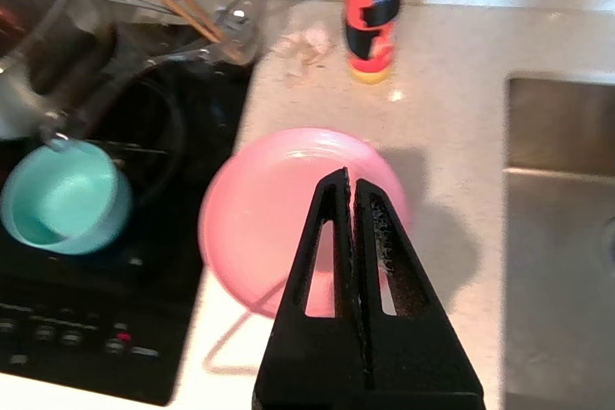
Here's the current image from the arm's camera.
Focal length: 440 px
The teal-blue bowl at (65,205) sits 47 centimetres from the camera.
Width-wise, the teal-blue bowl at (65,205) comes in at 12 centimetres.
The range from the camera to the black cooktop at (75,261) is 46 centimetres.
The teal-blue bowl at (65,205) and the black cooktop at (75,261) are 6 centimetres apart.
